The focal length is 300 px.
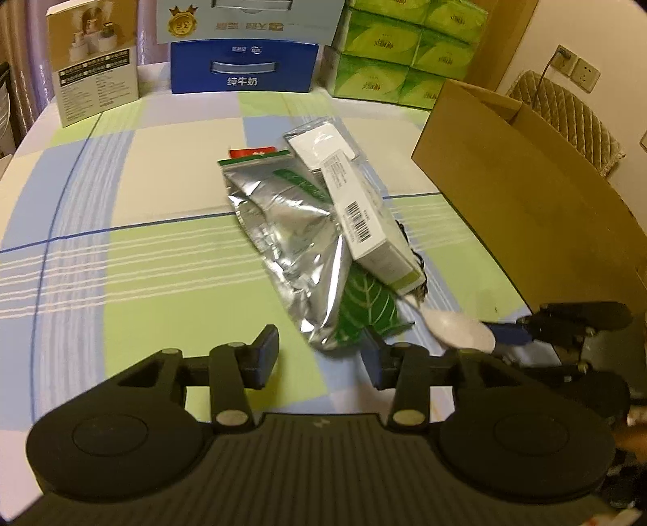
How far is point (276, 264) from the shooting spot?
0.23m

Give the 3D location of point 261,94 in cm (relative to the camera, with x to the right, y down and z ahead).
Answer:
(-9.3, -25.7, 41.6)

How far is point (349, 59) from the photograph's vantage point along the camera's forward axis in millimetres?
402

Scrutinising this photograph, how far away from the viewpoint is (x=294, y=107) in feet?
1.33

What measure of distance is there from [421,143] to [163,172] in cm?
31.3

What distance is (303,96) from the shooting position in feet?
1.43

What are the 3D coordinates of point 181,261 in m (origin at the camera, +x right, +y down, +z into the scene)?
(-0.110, 0.002, 0.221)

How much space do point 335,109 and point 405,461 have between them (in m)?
0.47

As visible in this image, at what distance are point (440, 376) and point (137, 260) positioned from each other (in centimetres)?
22.7

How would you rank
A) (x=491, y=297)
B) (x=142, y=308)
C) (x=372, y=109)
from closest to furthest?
(x=142, y=308)
(x=491, y=297)
(x=372, y=109)

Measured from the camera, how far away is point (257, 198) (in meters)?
0.22

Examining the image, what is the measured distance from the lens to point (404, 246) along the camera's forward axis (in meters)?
0.22

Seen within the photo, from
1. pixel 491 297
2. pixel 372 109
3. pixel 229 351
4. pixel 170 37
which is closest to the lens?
pixel 229 351

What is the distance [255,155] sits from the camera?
0.823ft

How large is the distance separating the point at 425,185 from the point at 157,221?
0.31 meters

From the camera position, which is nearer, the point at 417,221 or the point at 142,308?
the point at 142,308

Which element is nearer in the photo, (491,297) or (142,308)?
(142,308)

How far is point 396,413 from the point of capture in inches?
2.41

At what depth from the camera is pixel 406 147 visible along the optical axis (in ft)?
1.33

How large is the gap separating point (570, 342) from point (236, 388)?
22.4 centimetres

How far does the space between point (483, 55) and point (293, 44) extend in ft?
2.29

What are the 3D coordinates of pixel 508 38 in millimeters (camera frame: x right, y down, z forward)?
(599, -707, 628)

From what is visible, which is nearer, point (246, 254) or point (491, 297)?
point (246, 254)
